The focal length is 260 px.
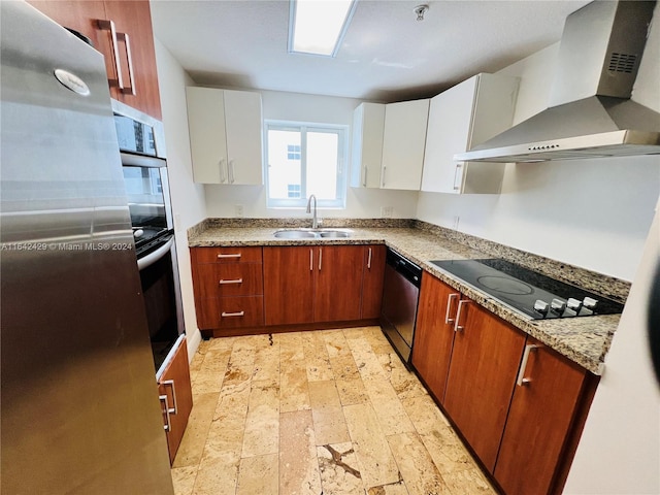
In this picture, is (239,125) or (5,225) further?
(239,125)

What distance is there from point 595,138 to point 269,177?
2.48m

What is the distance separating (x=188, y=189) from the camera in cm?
212

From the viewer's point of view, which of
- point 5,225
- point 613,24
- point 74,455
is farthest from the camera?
point 613,24

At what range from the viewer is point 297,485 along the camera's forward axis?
4.05ft

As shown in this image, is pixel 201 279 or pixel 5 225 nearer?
pixel 5 225

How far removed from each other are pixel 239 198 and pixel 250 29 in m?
1.47

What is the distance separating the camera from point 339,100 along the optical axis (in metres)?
2.70

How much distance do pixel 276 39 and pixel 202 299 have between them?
1972 millimetres

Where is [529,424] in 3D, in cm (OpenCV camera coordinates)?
(78, 69, 103)

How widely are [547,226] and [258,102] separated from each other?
7.69 ft

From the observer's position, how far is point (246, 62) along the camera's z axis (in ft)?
6.38

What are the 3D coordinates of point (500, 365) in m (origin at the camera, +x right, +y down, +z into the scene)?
(0.76, 0.53, 1.17)

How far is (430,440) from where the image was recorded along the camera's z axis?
1.47m

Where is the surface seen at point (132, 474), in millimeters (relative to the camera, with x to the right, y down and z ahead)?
(-507, 583, 673)

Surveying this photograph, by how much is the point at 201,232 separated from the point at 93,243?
2.00m

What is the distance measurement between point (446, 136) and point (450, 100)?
26 centimetres

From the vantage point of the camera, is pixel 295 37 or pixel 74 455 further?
pixel 295 37

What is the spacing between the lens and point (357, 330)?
2555mm

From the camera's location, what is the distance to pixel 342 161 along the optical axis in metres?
2.92

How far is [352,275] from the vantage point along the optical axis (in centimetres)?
241

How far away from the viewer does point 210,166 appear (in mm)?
2293

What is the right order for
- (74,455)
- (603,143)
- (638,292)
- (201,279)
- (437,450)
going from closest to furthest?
(74,455) < (638,292) < (603,143) < (437,450) < (201,279)
